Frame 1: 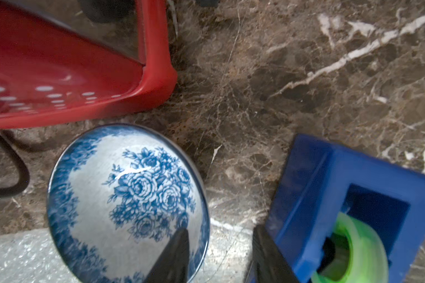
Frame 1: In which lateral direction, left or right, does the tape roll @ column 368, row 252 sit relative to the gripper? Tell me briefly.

Right, no doubt.

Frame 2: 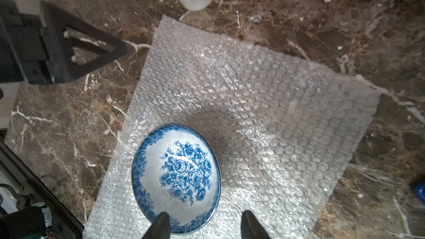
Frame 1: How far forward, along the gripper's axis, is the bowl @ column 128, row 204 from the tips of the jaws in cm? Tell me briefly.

4.6 centimetres in the pointing direction.

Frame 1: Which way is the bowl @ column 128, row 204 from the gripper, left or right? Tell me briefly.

Easy: left.

